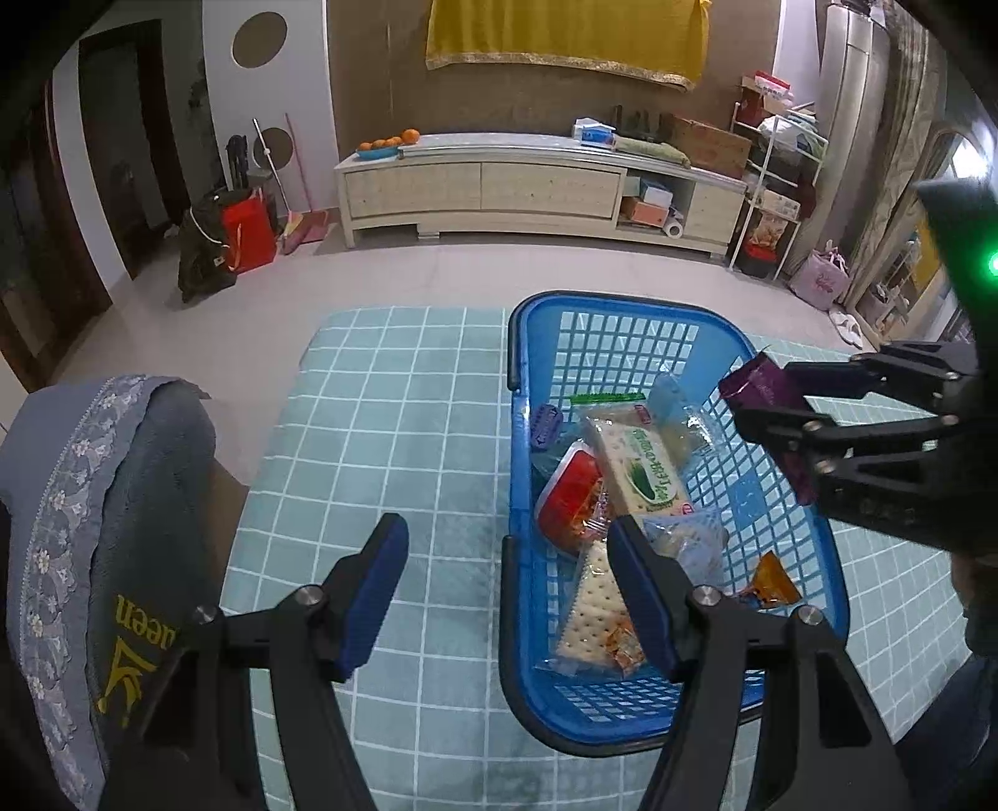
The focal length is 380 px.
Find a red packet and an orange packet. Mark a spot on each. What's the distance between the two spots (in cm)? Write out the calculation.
Red packet: at (571, 493), depth ~ 25.5 cm
Orange packet: at (774, 584), depth ~ 16.3 cm
Gap across the image ~ 11.6 cm
Depth gap = 25.5 - 16.3 = 9.2 cm
Total distance = sqrt(gap across the image**2 + depth gap**2) = sqrt(11.6**2 + 9.2**2) = 14.8 cm
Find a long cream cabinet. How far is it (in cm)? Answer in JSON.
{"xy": [531, 188], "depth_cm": 127.5}
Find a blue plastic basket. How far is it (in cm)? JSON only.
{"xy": [624, 325], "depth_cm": 26.6}
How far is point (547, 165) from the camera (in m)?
1.197
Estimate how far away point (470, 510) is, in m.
0.290
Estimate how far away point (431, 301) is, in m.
1.189
